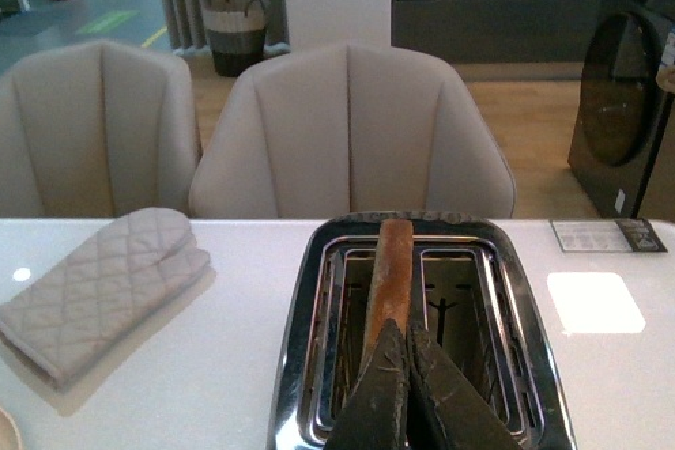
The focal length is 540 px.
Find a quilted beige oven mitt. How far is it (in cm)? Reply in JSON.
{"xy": [93, 286], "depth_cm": 59.8}
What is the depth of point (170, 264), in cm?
63.7
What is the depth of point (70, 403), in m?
0.504
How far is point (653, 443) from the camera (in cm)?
46.5
